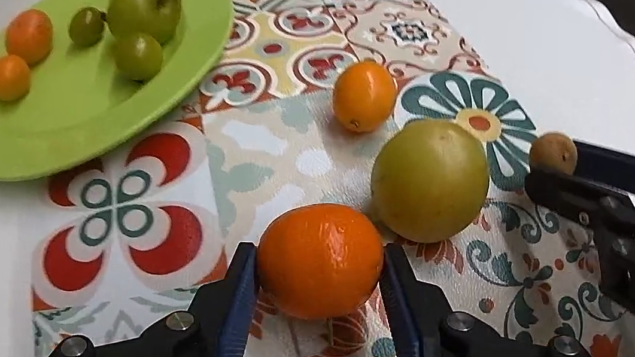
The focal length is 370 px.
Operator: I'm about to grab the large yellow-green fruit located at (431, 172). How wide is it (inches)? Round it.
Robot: 2 inches
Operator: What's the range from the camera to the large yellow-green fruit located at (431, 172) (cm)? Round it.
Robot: 13 centimetres
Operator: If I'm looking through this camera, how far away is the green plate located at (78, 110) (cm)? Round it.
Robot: 18 centimetres
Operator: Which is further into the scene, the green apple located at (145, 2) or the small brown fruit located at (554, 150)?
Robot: the green apple
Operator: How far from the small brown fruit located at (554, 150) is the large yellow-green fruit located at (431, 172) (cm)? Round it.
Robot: 8 centimetres
